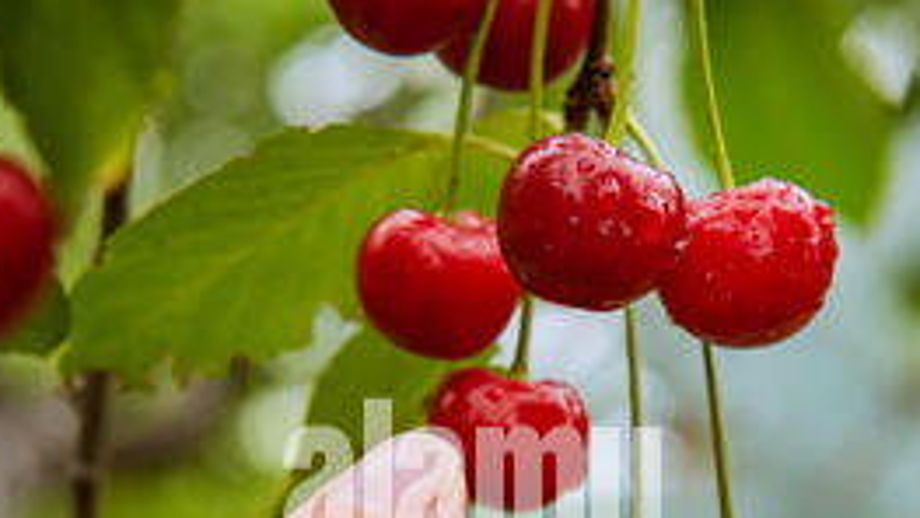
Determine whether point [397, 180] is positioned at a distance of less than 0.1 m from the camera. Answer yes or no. No
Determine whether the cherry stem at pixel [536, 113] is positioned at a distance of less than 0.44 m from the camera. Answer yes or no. Yes
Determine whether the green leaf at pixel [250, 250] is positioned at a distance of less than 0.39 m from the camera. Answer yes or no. Yes
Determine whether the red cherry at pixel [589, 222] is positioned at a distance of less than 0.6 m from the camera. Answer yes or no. Yes
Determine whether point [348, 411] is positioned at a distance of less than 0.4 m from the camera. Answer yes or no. Yes
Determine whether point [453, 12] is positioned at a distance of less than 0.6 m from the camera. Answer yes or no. Yes
